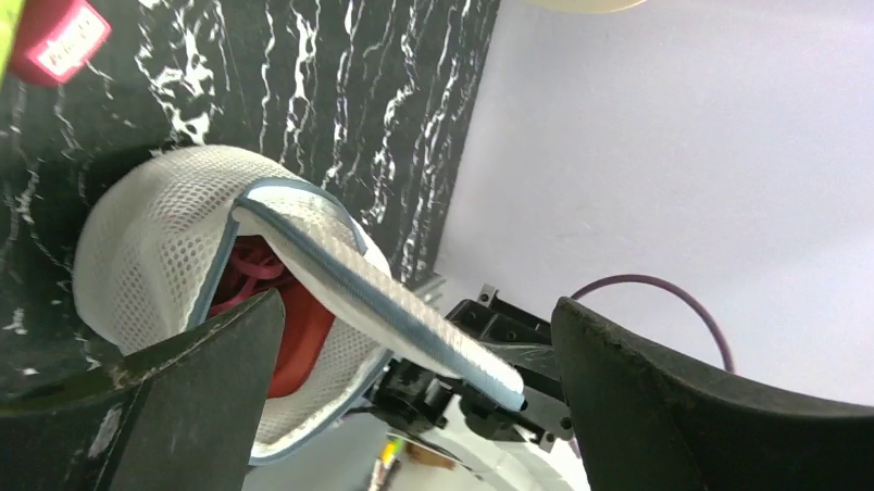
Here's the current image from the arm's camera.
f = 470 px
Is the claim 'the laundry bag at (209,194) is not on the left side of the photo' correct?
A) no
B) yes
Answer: A
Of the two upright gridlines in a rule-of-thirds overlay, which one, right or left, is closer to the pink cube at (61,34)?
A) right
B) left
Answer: B
